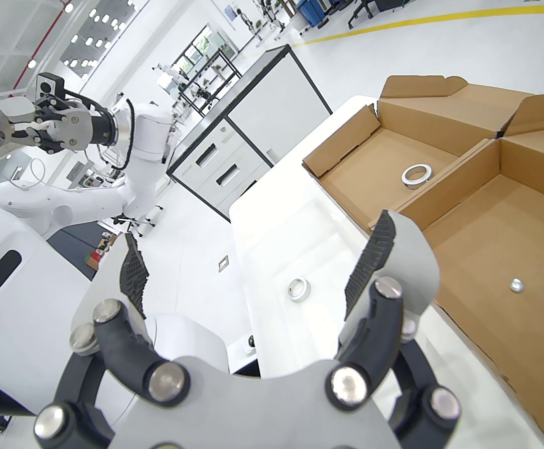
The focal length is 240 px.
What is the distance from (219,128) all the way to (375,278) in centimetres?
104.2

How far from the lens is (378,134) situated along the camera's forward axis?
1.966 ft

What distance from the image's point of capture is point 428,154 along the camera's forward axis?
465mm

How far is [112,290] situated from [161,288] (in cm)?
297.5

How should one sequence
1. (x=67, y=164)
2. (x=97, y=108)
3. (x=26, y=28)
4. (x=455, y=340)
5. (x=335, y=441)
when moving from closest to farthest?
1. (x=335, y=441)
2. (x=455, y=340)
3. (x=97, y=108)
4. (x=26, y=28)
5. (x=67, y=164)

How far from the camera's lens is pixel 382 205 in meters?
0.463

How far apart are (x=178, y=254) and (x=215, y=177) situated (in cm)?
206.9

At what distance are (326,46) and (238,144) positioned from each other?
3557mm

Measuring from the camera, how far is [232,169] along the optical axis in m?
1.120

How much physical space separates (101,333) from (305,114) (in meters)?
1.141

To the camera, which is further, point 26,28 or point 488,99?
point 26,28

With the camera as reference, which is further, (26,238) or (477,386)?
(26,238)

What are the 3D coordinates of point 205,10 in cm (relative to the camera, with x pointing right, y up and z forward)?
(-137.8, 434.4, 460.5)

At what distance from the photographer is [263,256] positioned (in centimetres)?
62.0

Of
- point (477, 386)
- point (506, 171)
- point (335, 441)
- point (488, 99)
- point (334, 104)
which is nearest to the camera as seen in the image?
point (335, 441)

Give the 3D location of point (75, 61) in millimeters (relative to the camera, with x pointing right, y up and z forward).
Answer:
(-4097, 3386, 4542)

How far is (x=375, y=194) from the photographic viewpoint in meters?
0.490

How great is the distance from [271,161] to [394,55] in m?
1.955

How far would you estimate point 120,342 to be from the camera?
65mm

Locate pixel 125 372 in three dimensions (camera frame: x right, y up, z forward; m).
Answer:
(-0.037, -0.038, 0.059)

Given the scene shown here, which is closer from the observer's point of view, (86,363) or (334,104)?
(86,363)

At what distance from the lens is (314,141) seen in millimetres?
777

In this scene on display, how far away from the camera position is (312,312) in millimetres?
432
